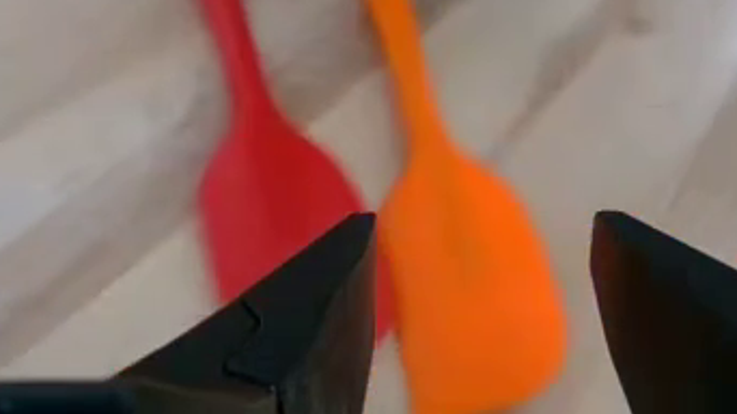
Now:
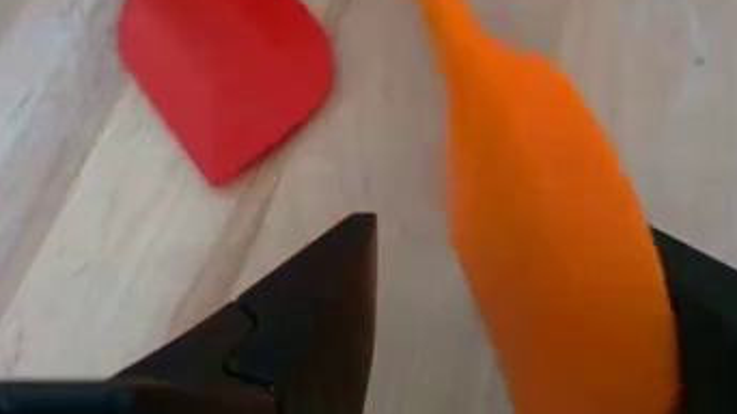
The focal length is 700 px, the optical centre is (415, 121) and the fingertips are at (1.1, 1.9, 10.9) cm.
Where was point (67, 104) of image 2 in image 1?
[120, 205]
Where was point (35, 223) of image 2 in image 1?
[35, 315]
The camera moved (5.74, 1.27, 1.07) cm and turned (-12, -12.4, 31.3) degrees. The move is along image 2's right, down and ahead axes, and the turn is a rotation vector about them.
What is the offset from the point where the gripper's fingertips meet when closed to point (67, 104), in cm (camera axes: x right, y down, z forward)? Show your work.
In image 1: (120, 205)
Lens distortion: small
With the camera's turn undone = (120, 205) rotated by (12, 12.4, -31.3) degrees = (325, 155)
Shift in x = 325 - 67 = 258 px
Pixels from centre = 325 - 415 = -90 px
Depth = (focal length * move right - pixels from centre * move ahead) / shift = (700 * 5.74 - (-90) * 1.07) / 258 = (4018 - (-96.3)) / 258 = 4114.3 / 258 = 15.9 cm
Right of the camera = (x - centre x) * depth / focal length = (67 - 415) * 15.9 / 700 = -7.9 cm
Down from the camera = (y - centre y) * depth / focal length = (104 - 121) * 15.9 / 700 = -0.4 cm
From the fingertips = (right, down, depth) - fingertips = (-7.9, -0.4, 15.9) - (1.1, 1.9, 10.9) = (-9.0, -2.3, 5.0) cm
Between the fingers? no
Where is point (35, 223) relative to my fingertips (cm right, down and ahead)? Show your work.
In image 1: (35, 315)
Lens distortion: small
With the camera's turn undone = (35, 315) rotated by (12, 12.4, -31.3) degrees = (318, 271)
Shift in x = 318 - 35 = 283 px
Pixels from centre = 318 - 415 = -97 px
Depth = (focal length * move right - pixels from centre * move ahead) / shift = (700 * 5.74 - (-97) * 1.07) / 283 = (4018 - (-103.79)) / 283 = 4121.79 / 283 = 14.6 cm
Right of the camera = (x - centre x) * depth / focal length = (35 - 415) * 14.6 / 700 = -7.9 cm
Down from the camera = (y - centre y) * depth / focal length = (223 - 121) * 14.6 / 700 = 2.1 cm
From the fingertips = (right, down, depth) - fingertips = (-7.9, 2.1, 14.6) - (1.1, 1.9, 10.9) = (-9.0, 0.2, 3.7) cm
Between the fingers? no
